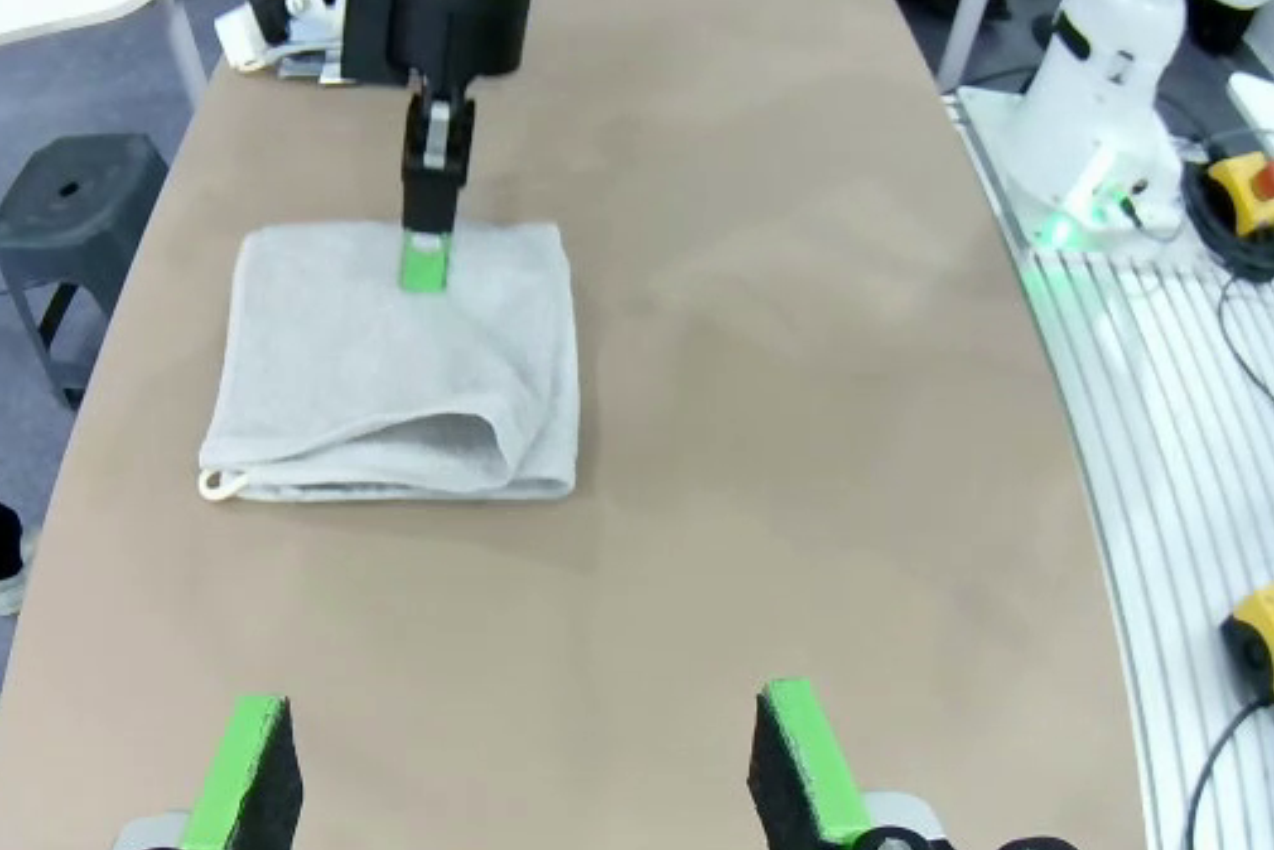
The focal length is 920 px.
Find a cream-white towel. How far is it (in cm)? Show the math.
Position in the image: (404, 366)
Endpoints: (223, 361), (576, 361)
Apparent size = 576 - 223 = 353 px
Actual size ≈ 19.9 cm
Depth = focal length × actual size / apparent size = 920 × 19.9 / 353 = 51.9 cm
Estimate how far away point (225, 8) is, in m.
2.275
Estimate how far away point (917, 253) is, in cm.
55.6
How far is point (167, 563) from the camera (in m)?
0.457
